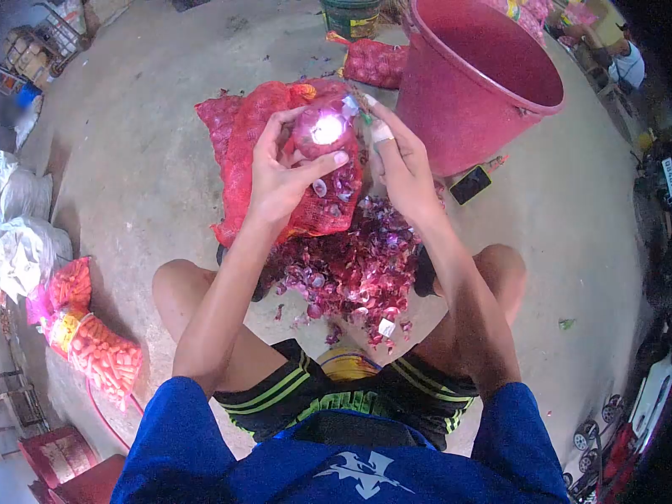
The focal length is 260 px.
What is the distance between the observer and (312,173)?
28.0cm

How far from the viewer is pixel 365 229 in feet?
2.676

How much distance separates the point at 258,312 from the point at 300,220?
347 millimetres

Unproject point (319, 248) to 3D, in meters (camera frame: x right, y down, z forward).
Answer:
(-0.050, -0.012, 0.789)

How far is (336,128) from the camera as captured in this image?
26.0 centimetres

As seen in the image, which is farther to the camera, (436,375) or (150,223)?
(150,223)

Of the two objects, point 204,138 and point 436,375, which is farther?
point 204,138

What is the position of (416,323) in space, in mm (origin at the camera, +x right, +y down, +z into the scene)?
(277, 238, 825)

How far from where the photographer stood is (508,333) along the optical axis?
0.279m

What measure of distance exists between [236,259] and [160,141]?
101.5 centimetres

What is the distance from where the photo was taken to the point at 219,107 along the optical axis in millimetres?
706

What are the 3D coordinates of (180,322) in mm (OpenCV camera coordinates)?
(-228, 107, 325)

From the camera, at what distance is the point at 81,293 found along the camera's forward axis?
703 mm

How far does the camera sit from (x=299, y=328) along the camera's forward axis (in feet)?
2.706

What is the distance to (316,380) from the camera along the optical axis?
0.466m

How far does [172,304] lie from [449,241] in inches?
15.08

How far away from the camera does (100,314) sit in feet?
2.670

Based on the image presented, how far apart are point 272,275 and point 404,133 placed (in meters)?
0.675

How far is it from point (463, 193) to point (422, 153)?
2.166ft

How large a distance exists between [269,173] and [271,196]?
2.8cm
